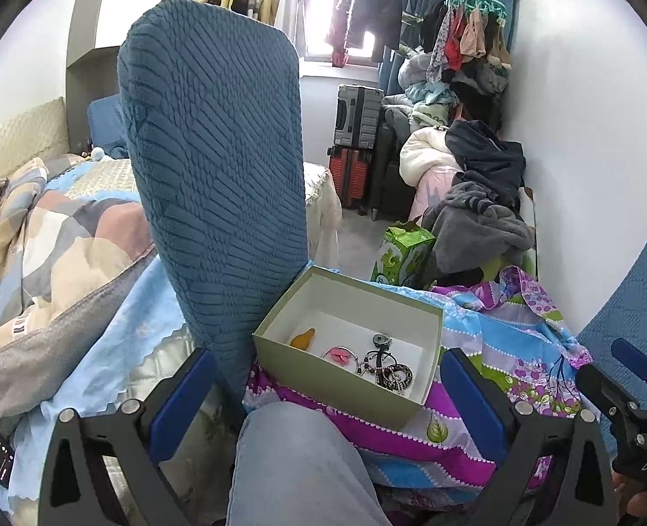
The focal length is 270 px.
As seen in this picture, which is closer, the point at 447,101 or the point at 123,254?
the point at 123,254

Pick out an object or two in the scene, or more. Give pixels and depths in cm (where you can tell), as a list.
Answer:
- pink ornament (340, 355): 43.3 cm
- open pale green box (331, 380): 32.7 cm
- bright patterned cloth (496, 335): 48.0 cm
- jeans-clad knee (296, 474)
- green carton (400, 256): 88.9 cm

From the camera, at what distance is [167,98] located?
0.523 ft

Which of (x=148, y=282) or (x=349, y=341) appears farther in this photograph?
(x=349, y=341)

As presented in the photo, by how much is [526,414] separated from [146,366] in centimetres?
33.0

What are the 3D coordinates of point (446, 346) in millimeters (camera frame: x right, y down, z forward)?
(237, 160, 461)

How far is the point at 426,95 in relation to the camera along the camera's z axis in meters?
1.236

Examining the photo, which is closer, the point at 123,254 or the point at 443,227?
the point at 123,254

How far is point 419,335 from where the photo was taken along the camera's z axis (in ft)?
1.456

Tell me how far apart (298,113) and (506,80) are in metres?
1.561

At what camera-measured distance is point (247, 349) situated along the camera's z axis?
36.9 centimetres

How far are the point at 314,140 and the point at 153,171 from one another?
7.231ft

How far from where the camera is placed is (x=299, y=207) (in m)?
0.507

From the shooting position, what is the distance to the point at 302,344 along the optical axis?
43.8 cm

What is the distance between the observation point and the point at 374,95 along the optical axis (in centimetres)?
132.4

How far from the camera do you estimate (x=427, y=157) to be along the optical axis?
1101 millimetres

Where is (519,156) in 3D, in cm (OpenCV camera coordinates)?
(85.2, -47.8, 87.2)

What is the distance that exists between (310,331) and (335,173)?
4.558ft
